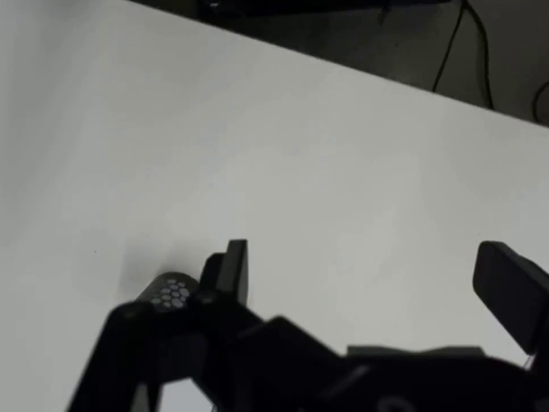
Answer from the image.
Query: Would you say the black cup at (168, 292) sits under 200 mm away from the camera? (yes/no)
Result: no
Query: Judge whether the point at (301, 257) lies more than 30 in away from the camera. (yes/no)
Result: no
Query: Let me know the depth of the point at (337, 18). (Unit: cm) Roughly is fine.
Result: Somewhere near 111 cm.
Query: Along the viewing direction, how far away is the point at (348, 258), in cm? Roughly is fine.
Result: The point at (348, 258) sits about 49 cm away.
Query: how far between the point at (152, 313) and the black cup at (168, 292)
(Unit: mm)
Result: approx 390 mm
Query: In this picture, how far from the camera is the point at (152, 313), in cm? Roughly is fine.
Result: About 11 cm.
